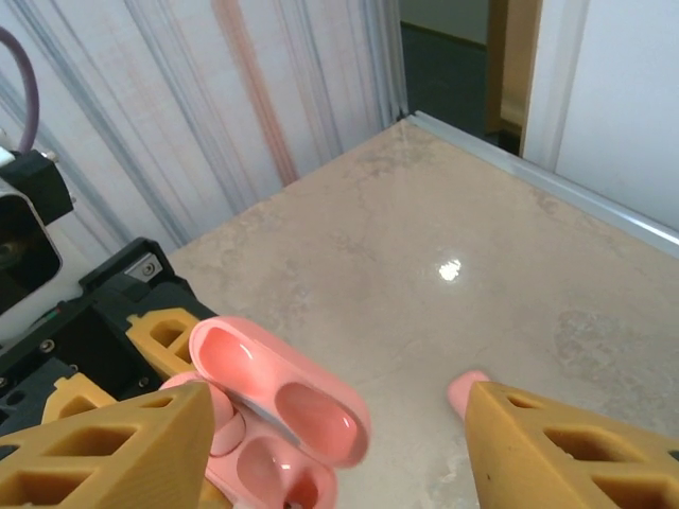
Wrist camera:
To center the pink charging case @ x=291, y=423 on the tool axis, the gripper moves 1 centimetre left and 2 centimetres down.
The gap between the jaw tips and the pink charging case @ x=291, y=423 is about 3 centimetres.
